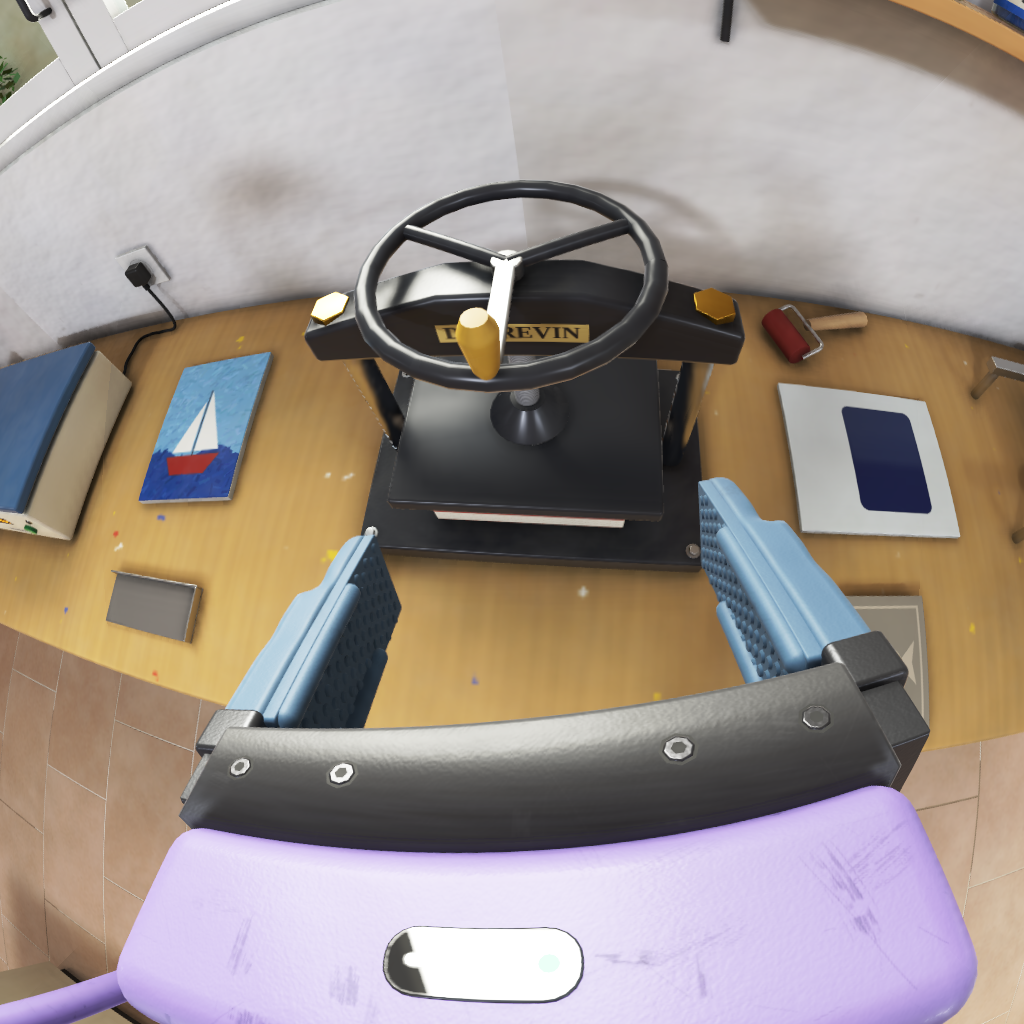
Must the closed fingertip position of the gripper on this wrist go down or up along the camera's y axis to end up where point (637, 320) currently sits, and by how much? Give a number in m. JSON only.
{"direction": "up", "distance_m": 0.122}

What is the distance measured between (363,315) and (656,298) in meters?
0.18

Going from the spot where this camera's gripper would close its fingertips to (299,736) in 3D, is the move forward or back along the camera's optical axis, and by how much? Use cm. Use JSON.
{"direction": "back", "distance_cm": 8.5}

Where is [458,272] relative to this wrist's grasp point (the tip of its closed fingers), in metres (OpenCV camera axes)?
(-0.046, -0.180, 0.189)

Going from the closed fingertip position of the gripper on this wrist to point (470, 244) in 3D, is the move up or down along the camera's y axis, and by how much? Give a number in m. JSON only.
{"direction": "up", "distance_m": 0.197}

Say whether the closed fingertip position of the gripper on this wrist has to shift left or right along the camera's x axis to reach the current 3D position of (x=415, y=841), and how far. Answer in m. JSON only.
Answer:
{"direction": "left", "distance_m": 0.019}

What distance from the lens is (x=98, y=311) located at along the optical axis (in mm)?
763

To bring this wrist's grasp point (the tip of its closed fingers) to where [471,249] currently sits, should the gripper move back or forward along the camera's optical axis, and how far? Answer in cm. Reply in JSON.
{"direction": "forward", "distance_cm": 17.5}

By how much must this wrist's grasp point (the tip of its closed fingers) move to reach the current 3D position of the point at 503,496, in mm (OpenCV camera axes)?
(-16, -25, 306)

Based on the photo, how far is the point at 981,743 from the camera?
3.372ft

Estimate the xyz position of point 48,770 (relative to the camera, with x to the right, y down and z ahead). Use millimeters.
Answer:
(-1823, 1017, 1293)

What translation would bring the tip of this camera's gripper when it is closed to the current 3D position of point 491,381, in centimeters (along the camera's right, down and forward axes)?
(-2.0, -8.2, 12.6)

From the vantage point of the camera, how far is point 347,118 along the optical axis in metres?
0.47

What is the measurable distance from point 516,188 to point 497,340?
0.20 meters

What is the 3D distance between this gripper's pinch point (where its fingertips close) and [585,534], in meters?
0.37

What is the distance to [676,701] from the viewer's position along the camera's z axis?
0.203 ft

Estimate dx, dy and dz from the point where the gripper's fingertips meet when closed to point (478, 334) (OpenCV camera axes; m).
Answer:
(-0.024, -0.096, 0.087)

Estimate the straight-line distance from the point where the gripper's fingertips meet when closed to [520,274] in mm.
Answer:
242

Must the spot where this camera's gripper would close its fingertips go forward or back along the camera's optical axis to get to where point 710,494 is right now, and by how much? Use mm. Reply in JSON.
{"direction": "back", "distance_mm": 21}

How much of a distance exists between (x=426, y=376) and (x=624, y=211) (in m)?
0.19
